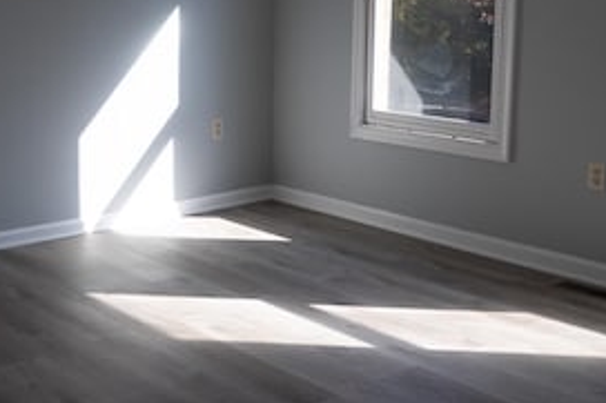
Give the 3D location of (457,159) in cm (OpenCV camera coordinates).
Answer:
(72, -21, 446)

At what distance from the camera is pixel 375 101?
4.83 m

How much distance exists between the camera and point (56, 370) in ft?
9.51

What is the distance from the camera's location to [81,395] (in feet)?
9.01

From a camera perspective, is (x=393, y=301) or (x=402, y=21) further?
(x=402, y=21)

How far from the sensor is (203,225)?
474 cm

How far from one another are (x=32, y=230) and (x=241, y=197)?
1.35 m

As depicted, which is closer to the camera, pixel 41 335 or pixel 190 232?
pixel 41 335

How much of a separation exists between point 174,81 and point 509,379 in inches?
96.2

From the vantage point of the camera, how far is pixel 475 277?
4070 millimetres

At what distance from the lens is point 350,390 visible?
9.46ft

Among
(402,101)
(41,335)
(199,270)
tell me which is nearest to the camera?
(41,335)

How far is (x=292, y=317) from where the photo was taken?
348cm

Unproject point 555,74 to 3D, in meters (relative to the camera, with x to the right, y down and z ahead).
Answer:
(1.06, -0.55, 4.06)

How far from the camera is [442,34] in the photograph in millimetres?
4479

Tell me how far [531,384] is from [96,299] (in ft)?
5.23

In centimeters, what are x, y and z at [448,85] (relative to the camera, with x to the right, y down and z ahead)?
(69, -56, 451)

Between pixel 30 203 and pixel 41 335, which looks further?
pixel 30 203

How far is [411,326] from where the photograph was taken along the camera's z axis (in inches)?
136

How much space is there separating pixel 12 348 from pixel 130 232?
154 cm

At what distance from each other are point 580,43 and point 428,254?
1143mm

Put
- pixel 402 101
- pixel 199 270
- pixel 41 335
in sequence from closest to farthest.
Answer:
pixel 41 335 < pixel 199 270 < pixel 402 101

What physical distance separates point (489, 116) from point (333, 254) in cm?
96
